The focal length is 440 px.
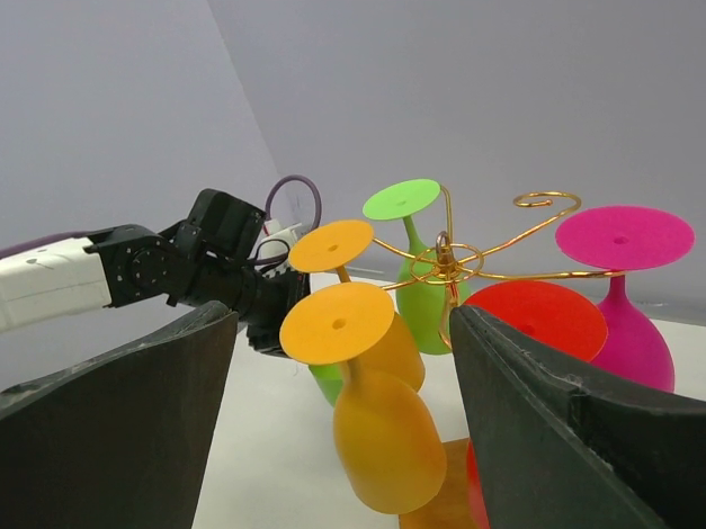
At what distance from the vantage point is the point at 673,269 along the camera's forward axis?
0.628 meters

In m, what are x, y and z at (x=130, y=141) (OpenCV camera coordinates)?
(-0.377, -0.208, 0.735)

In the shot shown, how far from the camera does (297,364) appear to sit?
79.0 cm

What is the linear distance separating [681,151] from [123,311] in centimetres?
86.2

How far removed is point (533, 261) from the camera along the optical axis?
0.753 meters

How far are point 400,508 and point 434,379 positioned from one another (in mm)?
348

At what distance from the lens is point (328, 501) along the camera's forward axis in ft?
1.807

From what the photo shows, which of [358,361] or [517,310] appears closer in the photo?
[517,310]

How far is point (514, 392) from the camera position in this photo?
3.79 inches

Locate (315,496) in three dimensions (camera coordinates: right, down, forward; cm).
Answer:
(-4.7, 29.4, 56.0)

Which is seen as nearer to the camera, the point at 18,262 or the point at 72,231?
the point at 18,262

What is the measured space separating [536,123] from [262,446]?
1.999 feet

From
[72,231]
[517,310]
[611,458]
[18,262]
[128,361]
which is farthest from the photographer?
[72,231]

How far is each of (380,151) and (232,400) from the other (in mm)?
507

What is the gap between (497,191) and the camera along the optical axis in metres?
0.712

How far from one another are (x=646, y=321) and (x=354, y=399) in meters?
0.207

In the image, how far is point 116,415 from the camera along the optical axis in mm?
76

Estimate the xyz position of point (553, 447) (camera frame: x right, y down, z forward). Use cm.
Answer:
(3.6, 3.3, 7.9)

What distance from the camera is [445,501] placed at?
0.494 metres

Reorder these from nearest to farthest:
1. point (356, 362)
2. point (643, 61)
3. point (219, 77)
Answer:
point (356, 362) < point (643, 61) < point (219, 77)

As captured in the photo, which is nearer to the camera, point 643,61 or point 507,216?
point 643,61

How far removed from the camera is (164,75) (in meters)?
0.766

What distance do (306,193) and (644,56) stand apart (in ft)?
2.146
